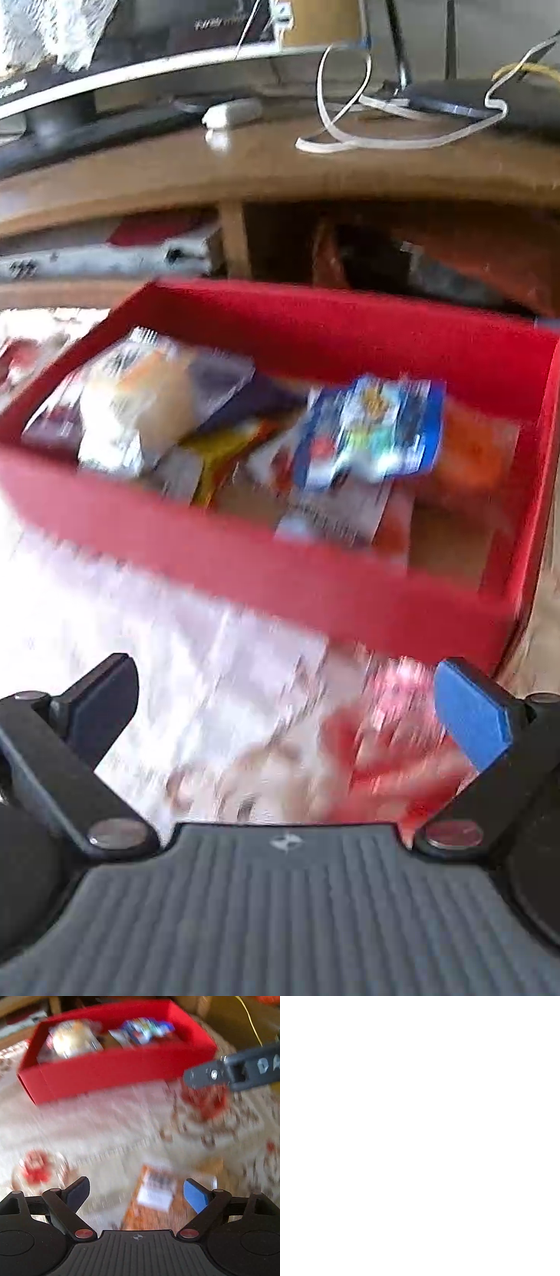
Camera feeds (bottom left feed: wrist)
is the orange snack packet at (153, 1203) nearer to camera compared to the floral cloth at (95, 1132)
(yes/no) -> Yes
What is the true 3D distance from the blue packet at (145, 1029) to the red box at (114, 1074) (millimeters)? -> 104 mm
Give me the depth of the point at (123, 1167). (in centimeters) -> 20.1 cm
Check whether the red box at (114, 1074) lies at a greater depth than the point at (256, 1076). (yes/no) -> Yes
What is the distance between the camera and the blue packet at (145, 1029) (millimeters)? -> 254 mm
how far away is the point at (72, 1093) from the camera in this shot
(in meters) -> 0.237 m
